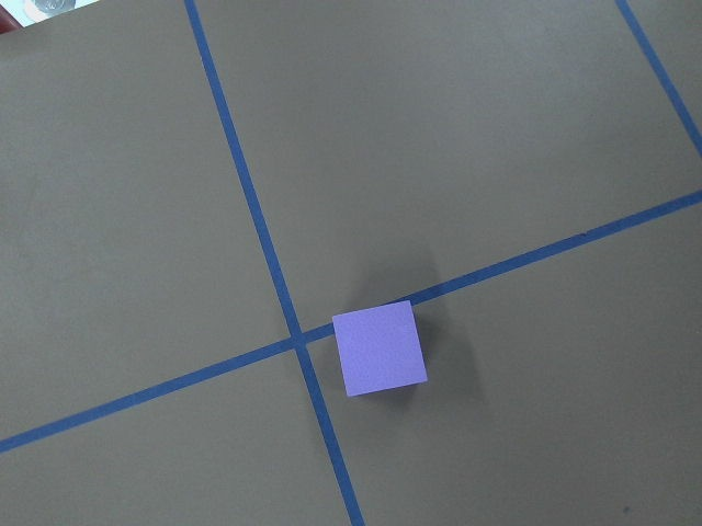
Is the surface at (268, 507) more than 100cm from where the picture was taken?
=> No
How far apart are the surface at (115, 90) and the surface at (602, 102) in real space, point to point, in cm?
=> 46.9cm
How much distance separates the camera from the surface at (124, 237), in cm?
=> 47.1cm
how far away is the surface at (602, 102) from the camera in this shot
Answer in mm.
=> 475mm
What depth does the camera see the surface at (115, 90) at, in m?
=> 0.502m
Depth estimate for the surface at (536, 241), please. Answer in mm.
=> 452mm
